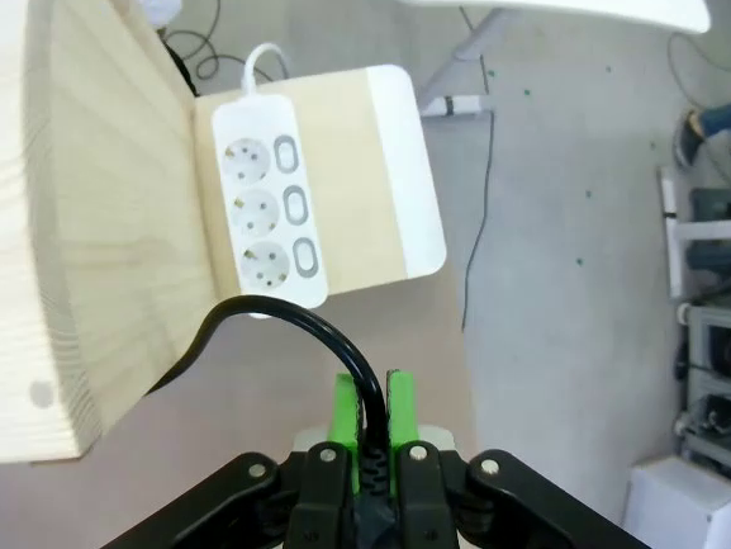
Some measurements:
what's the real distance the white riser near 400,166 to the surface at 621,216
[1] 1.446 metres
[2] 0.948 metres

1

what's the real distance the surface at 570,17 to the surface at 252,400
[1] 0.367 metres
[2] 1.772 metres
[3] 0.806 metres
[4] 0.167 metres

2

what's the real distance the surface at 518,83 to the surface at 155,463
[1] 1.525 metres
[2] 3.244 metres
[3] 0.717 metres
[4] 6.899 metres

1

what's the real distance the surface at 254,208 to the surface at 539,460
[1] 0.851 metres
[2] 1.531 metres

2

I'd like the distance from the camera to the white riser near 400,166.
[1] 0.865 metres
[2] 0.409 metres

2

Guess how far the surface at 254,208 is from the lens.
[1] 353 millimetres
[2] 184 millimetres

1

